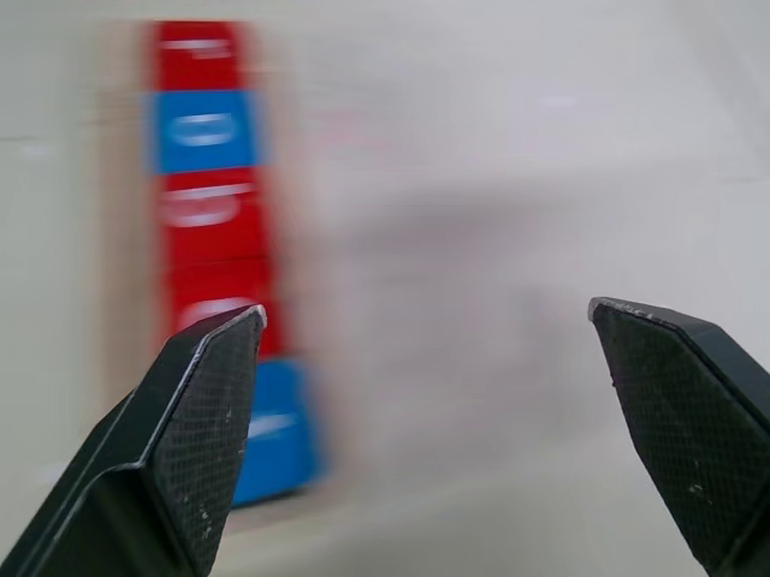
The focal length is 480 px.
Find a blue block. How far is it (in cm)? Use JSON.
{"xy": [284, 408], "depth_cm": 12.4}
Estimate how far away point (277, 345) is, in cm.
13.0
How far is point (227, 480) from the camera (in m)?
0.08
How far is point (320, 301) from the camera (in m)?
0.14
